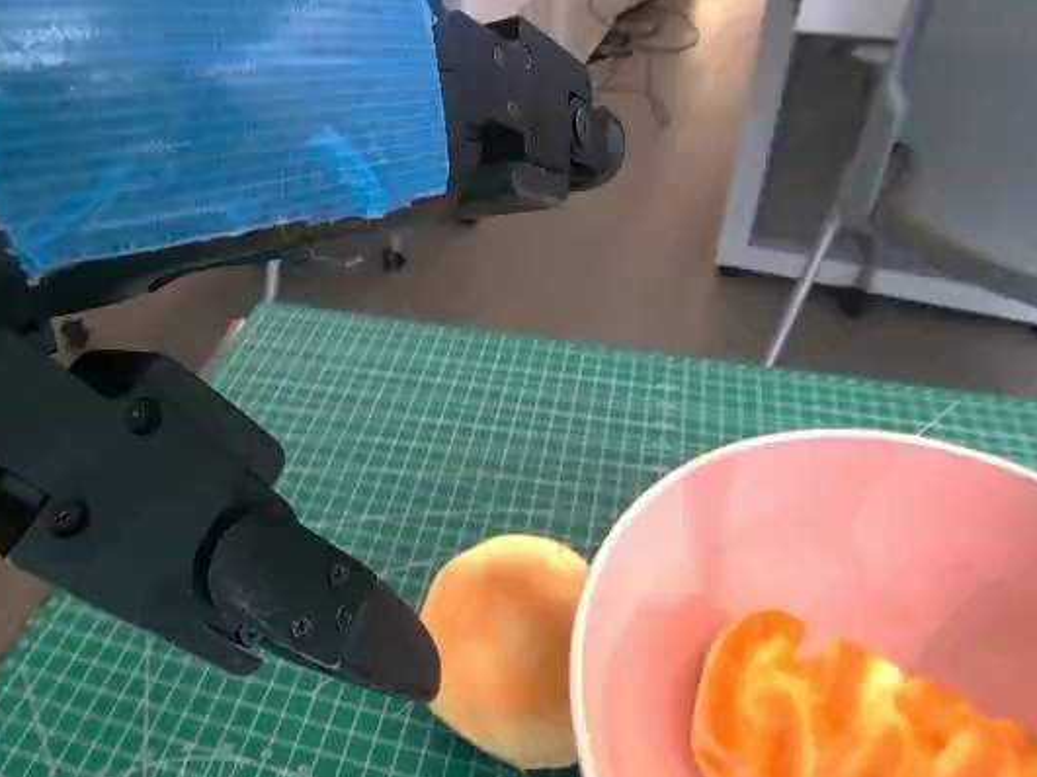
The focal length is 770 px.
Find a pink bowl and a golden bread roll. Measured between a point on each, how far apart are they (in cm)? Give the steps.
Pink bowl: at (920, 549), depth ≈ 27.0 cm
Golden bread roll: at (498, 608), depth ≈ 26.6 cm
Gap across the image ≈ 15.2 cm
Depth gap = 27.0 - 26.6 = 0.4 cm
Distance = √(gap across the image² + depth gap²) = √(15.2² + 0.4²) = 15.2 cm
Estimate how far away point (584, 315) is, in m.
1.52
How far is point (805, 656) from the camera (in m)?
0.24
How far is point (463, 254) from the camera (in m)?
1.69
